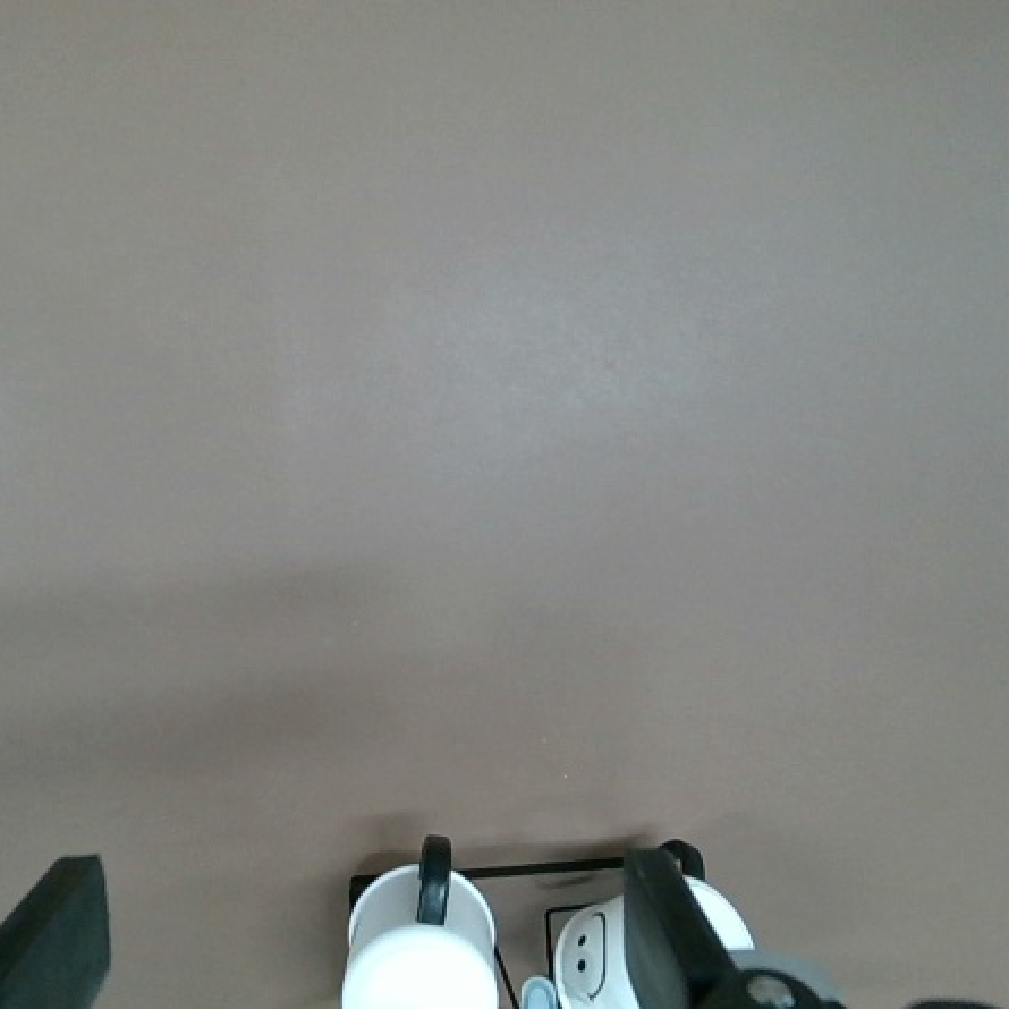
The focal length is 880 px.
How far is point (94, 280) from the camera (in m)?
0.57
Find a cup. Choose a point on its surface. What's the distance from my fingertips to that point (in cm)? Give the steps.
Where the fingertips would meet: pixel (367, 867), depth ≈ 16.4 cm
Cup: pixel (422, 998), depth ≈ 47.7 cm
Forward = object depth - fingertip depth = 47.7 - 16.4 = 31.3 cm
Right of the fingertips ≈ 1.0 cm
Down from the fingertips ≈ 18.7 cm
Straight-line distance = √(forward² + right² + down²) = √(31.3² + 1.0² + 18.7²) = 36.5 cm
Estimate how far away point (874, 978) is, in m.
0.64
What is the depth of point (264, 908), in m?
0.63
